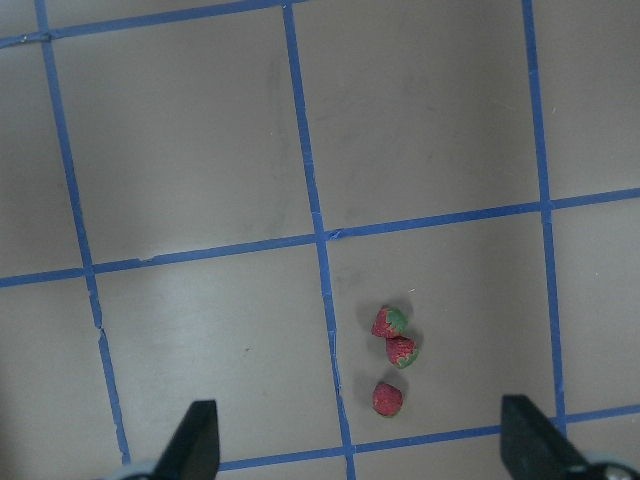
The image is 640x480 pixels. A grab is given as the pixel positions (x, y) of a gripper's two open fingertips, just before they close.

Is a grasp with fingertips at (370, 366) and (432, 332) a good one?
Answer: Yes

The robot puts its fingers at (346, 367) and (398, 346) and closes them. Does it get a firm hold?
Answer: No

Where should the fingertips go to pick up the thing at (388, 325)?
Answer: [[368, 305], [420, 359]]

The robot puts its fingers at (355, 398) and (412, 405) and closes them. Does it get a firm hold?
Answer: Yes

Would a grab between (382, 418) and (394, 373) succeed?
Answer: Yes

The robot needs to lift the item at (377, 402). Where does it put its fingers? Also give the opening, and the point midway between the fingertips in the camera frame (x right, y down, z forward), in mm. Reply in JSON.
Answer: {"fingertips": [[362, 402], [409, 387]], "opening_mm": 53, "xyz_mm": [69, 164, 497]}

